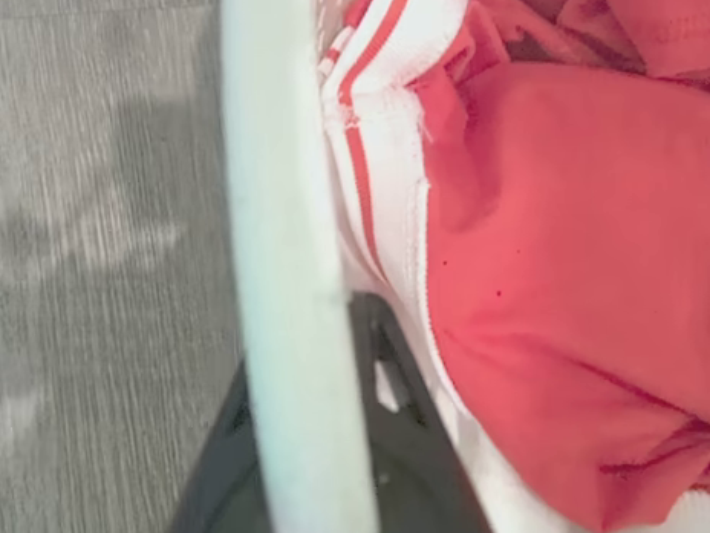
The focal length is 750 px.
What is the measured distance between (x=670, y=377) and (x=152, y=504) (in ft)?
0.781

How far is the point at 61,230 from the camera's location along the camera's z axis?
1.049 ft

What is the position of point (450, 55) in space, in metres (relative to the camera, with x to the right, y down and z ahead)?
(0.024, -0.053, 0.184)

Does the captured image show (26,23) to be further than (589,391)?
Yes

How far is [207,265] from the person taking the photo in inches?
12.99

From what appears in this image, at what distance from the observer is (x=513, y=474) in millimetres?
193

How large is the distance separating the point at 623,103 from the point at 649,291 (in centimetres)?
4.6

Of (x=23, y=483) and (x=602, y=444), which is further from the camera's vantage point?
(x=23, y=483)

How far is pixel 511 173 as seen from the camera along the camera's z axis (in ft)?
0.587

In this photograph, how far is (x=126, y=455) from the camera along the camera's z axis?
332mm

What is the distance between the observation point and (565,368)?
0.188 m

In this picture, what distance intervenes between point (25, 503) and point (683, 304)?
0.921ft

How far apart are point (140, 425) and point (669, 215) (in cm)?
24.2

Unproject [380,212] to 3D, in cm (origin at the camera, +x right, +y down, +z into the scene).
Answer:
(0.6, -1.2, 16.7)

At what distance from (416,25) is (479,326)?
0.240 feet

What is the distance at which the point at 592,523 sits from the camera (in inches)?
7.59

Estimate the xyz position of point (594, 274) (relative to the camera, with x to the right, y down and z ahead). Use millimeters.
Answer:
(58, 2, 182)

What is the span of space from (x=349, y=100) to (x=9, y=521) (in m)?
0.261

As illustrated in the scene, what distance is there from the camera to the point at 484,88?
186 mm

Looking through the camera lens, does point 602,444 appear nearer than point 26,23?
Yes

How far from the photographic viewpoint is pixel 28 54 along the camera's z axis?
1.023ft
